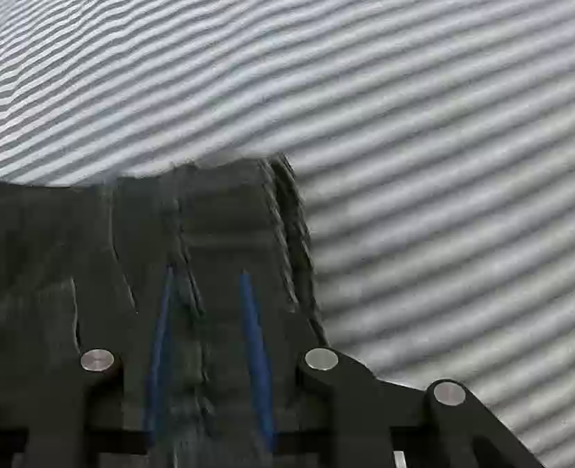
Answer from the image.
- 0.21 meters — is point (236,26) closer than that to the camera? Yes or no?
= No
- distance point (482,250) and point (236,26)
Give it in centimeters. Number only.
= 21.8
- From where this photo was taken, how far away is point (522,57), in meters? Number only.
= 0.215
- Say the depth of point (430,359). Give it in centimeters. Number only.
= 18.7
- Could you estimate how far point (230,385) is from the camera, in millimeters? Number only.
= 186
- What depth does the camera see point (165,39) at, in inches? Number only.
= 11.5
